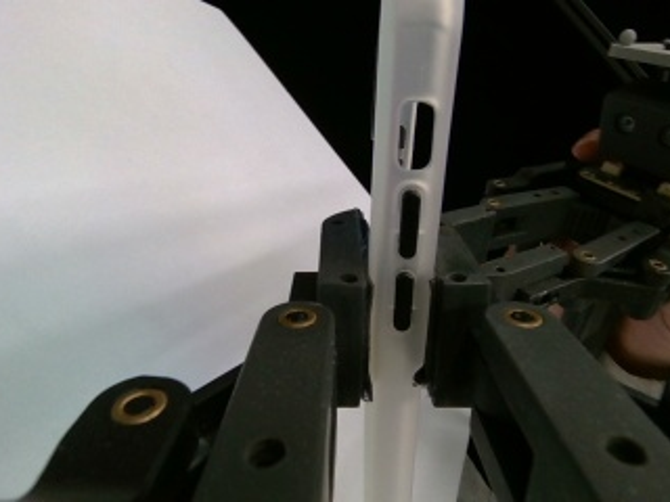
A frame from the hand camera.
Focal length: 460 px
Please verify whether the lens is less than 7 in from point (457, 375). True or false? True
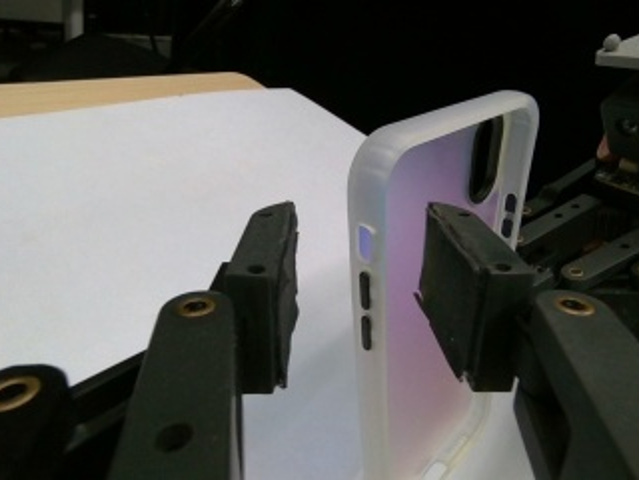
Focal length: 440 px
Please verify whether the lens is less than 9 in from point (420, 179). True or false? True
